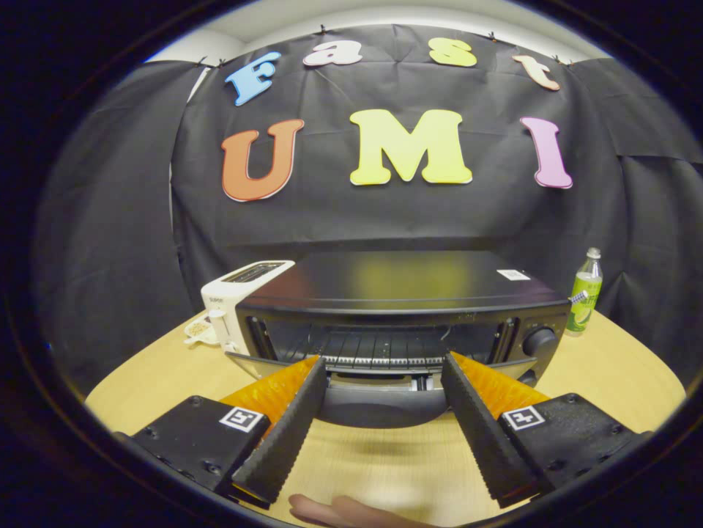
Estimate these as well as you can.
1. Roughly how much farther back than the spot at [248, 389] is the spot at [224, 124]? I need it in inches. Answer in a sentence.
The spot at [224, 124] sits 21.7 in further back.
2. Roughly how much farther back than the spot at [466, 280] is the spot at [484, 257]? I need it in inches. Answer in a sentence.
The spot at [484, 257] sits 3.9 in further back.
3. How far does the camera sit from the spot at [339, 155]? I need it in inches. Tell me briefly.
Estimated at 24.3 in.
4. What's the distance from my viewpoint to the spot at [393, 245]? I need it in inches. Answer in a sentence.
The camera is 24.4 in from the spot at [393, 245].
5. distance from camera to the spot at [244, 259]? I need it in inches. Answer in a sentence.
The camera is 27.6 in from the spot at [244, 259].
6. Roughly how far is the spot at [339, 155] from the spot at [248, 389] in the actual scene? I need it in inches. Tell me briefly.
Straight line: 26.6 in.
